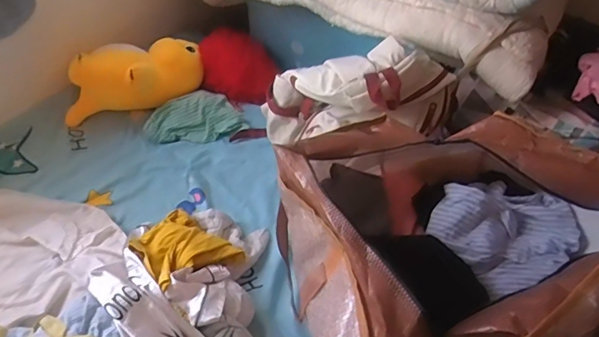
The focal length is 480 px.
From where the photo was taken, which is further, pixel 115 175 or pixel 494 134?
pixel 115 175

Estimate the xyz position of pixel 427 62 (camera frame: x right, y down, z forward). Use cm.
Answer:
(25.6, -21.1, 95.9)

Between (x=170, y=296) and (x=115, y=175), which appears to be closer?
(x=170, y=296)

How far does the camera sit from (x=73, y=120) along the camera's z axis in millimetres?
1222

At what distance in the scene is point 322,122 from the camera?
105.5cm

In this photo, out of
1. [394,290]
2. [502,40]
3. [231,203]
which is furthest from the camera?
[231,203]

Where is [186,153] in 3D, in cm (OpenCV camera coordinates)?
(-27.1, -3.7, 115.7)

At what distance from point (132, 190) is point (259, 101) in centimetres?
41.0

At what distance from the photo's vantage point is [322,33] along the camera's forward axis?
134.5 centimetres

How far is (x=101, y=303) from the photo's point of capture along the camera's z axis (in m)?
0.766

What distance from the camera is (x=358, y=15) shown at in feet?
3.605

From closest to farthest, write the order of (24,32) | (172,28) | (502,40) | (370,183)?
(370,183), (502,40), (24,32), (172,28)

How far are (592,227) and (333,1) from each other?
28.03 inches

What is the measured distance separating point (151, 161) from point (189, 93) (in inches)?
9.06

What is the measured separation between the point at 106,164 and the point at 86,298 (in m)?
0.443

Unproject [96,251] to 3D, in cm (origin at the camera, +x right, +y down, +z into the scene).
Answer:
(-38.3, 15.7, 91.0)

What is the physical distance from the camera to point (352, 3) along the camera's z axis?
109.6 cm

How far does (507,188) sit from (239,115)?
659 millimetres

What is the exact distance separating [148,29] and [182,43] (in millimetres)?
228

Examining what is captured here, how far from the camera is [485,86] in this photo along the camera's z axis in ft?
3.499

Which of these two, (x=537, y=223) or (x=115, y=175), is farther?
(x=115, y=175)

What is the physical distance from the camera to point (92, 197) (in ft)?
3.513

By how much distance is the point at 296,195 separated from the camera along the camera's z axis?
2.391ft
